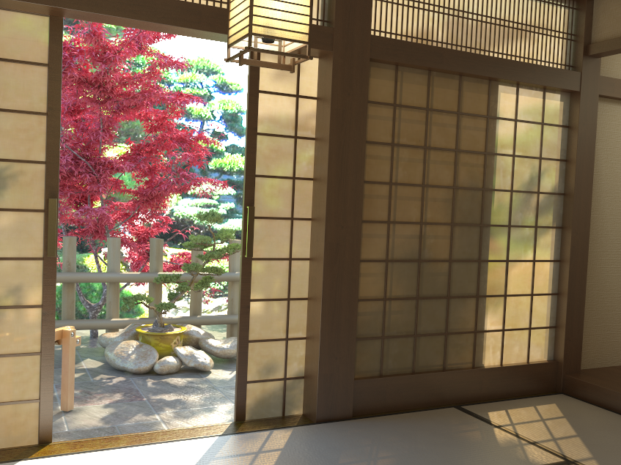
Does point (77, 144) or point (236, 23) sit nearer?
point (236, 23)

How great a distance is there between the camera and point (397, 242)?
13.9ft

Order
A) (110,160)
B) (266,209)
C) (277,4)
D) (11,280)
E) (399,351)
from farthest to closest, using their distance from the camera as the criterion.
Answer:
1. (110,160)
2. (399,351)
3. (266,209)
4. (11,280)
5. (277,4)

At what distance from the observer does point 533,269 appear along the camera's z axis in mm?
4756

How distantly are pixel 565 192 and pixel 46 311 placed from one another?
3.65 meters

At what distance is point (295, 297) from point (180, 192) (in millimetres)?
3177

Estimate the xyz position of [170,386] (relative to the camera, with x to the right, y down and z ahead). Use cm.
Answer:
(-106, 116, 491)

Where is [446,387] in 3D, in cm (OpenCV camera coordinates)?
(93, 106, 442)

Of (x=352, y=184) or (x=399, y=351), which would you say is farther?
(x=399, y=351)

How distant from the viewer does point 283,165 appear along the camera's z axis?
3.96 meters

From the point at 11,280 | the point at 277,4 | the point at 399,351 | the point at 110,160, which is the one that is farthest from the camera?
the point at 110,160

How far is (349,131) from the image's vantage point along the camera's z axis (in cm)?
391

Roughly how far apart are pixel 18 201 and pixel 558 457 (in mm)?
3169

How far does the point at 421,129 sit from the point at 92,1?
6.99 feet

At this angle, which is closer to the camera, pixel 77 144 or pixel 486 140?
pixel 486 140

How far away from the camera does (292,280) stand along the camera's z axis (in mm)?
4031

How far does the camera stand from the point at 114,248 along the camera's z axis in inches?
238

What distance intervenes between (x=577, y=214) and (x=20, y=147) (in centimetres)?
377

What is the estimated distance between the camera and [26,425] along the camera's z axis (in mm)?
3405

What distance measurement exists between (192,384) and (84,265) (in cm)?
508

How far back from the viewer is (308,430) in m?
3.77

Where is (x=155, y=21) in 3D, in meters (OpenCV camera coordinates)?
(-0.81, -1.09, 3.37)

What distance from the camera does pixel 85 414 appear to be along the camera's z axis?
4.20 metres
